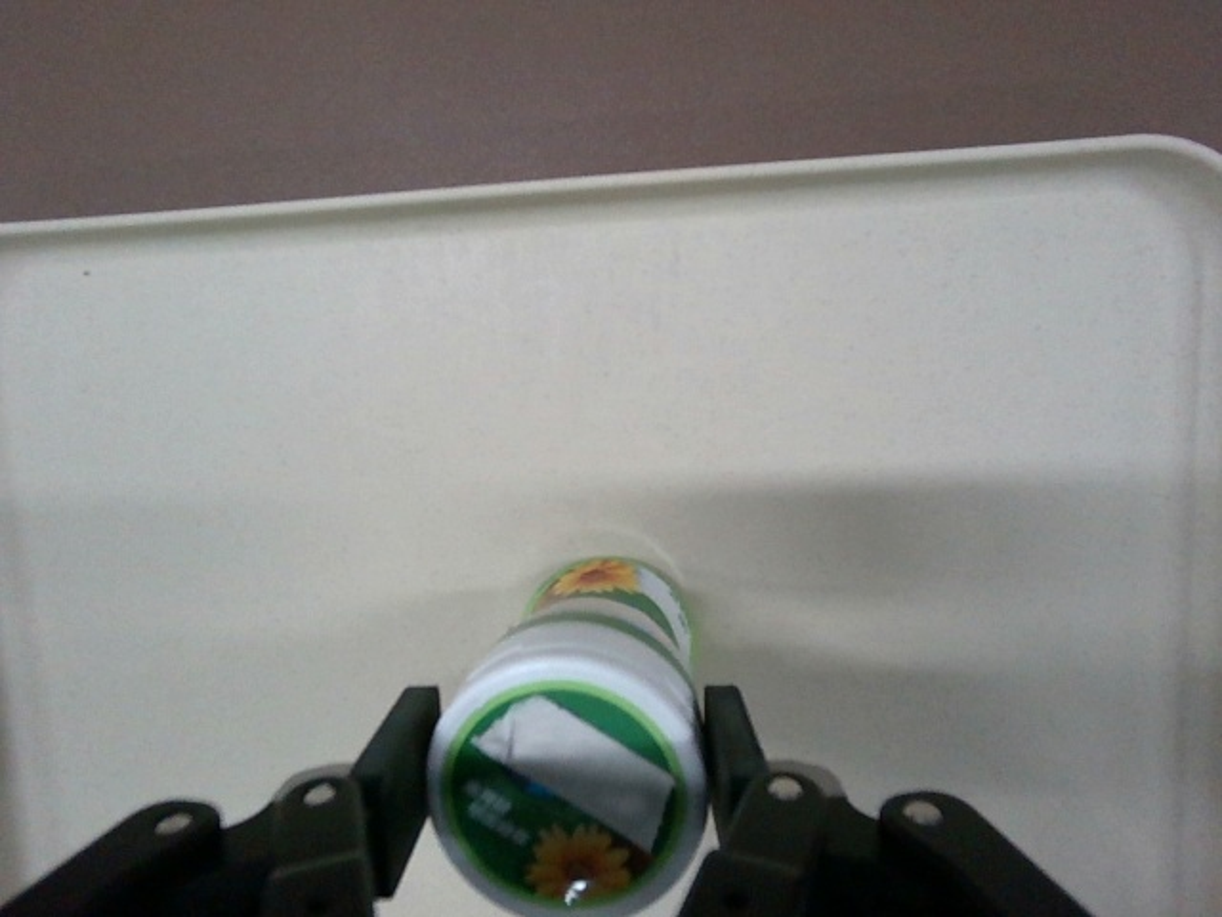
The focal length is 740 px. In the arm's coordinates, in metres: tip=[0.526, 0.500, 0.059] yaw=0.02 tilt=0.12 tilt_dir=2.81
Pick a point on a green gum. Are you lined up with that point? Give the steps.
Green gum: pixel (571, 765)
Going straight down, the gripper lands at: (573, 712)
Gap right in the picture ≈ 0.004 m
Gap up in the picture ≈ -0.001 m
Picture right, in the arm's axes = (cos(yaw), sin(yaw)) = (cos(0.02), sin(0.02)) = (1.000, 0.020)
Picture up, in the arm's axes = (-sin(yaw), cos(yaw)) = (-0.020, 1.000)
Move = gap right × picture right + gap up × picture up = 0.004 × (1.000, 0.020) + (-0.001) × (-0.020, 1.000) = (0.004, -0.001) m
Target = tip + move = (0.526, 0.500) + (0.004, -0.001) = (0.530, 0.499) m
Length of the move = √(0.004² + (-0.001)²) = 0.004 m
Lined up (within 0.02 m)? 0.004 < 0.02, so yes
